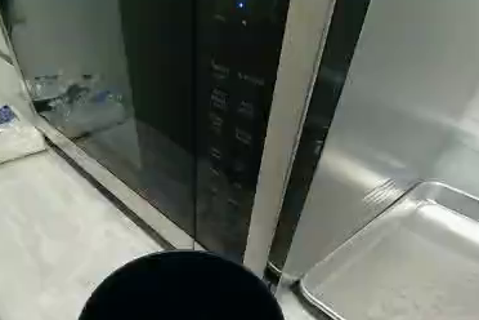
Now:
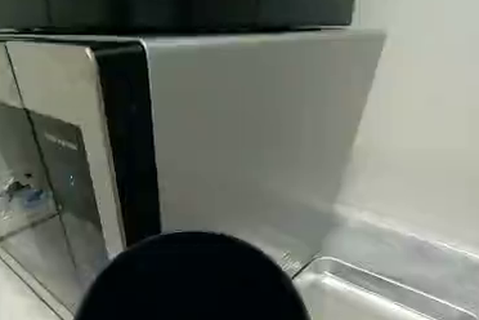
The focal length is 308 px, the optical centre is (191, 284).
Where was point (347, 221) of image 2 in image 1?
[473, 141]
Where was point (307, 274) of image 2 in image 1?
[405, 202]
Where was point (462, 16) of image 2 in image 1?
out of view
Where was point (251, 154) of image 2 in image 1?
[444, 0]
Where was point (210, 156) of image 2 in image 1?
out of view
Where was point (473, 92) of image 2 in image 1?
out of view
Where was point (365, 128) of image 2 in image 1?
out of view
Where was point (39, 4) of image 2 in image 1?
out of view
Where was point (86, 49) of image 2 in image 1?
out of view
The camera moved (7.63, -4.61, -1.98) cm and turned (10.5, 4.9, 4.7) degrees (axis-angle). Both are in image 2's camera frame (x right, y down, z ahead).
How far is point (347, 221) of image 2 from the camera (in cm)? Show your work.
Match in image 1: (473, 141)
Lens distortion: too large to triangulate
Depth by eye ≈ 49.6 cm
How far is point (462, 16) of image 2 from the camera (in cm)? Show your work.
Match in image 1: out of view, so can't triangulate
Depth by eye ≈ 32.3 cm
